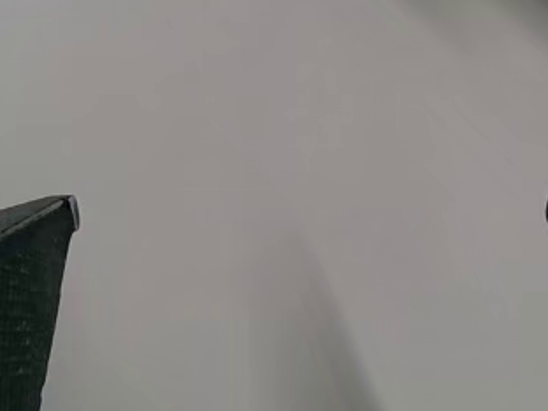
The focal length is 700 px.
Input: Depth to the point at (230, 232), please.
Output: 7.1 inches
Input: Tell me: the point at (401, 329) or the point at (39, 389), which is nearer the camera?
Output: the point at (39, 389)
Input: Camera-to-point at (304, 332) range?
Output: 6.4 inches
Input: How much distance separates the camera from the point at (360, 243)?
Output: 7.1 inches
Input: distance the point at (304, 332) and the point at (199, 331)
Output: 1.0 inches
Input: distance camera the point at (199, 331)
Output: 6.2 inches
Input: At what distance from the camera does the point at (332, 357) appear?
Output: 6.2 inches
